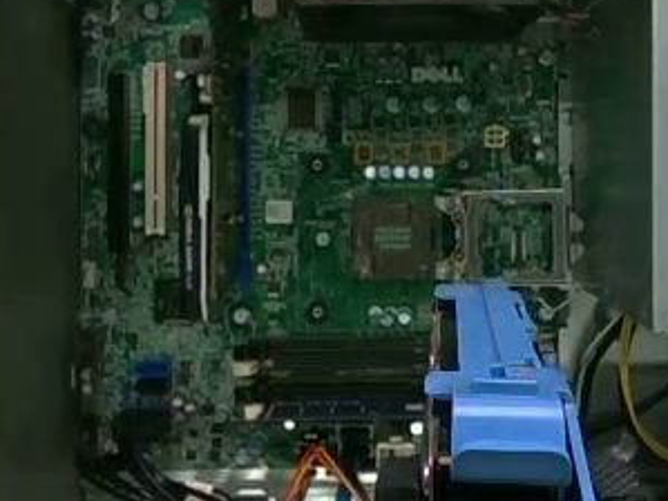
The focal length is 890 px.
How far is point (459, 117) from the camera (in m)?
0.46
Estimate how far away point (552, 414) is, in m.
0.14
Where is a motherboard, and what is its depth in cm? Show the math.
Location: (284, 186)
Edges: (84, 229), (571, 232)
Size in pixels = sqrt((571 - 84)^2 + (232 - 229)^2) = 487 px
Real size: about 24.5 cm
Depth = focal length * real size / size in pixels = 890 * 24.5 / 487 = 44.8 cm
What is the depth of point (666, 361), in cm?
47.2
